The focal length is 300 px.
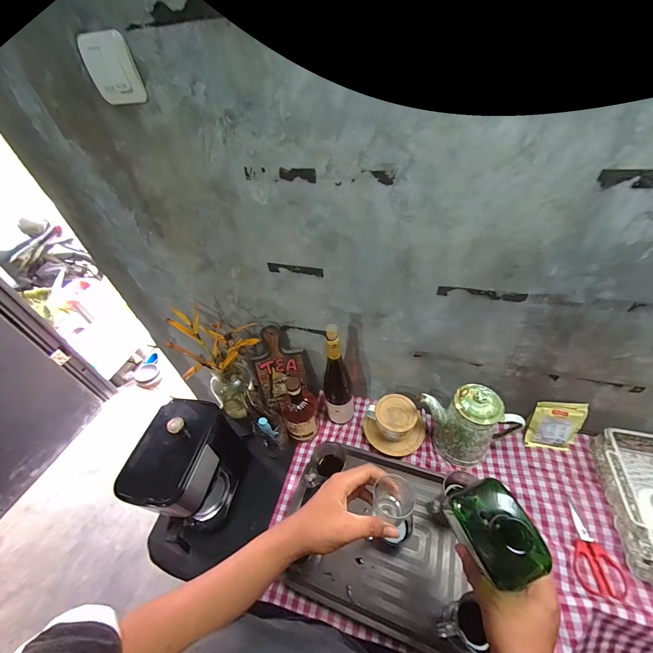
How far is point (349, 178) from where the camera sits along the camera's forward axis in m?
0.453

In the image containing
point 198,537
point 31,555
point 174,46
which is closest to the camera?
point 174,46

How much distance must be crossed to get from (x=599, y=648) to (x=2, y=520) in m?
1.895

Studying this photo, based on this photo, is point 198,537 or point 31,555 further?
point 31,555

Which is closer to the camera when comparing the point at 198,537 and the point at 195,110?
the point at 195,110

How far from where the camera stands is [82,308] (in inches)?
84.98

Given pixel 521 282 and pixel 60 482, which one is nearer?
pixel 521 282

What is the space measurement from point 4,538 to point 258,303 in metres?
1.470

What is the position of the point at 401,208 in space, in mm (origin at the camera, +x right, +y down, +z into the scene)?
(118, -186, 465)

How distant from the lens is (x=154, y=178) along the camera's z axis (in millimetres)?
542

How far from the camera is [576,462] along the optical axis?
66.1cm

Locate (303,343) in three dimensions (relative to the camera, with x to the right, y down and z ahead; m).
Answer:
(-0.060, 0.043, 0.763)

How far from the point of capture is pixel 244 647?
26.5 centimetres

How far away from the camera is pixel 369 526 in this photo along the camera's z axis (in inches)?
12.97

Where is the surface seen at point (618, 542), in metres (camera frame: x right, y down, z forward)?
(0.552, 0.409, 0.559)

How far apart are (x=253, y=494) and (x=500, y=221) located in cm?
73.5

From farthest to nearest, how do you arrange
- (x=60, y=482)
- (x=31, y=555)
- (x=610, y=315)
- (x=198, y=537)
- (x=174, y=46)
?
(x=60, y=482)
(x=31, y=555)
(x=198, y=537)
(x=610, y=315)
(x=174, y=46)

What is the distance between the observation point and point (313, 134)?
0.424 m

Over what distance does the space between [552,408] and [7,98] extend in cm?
121.5

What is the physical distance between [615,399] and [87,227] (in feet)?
4.086

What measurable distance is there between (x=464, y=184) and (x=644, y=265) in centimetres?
28.7

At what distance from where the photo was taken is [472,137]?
374mm

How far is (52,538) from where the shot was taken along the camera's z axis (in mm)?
1155
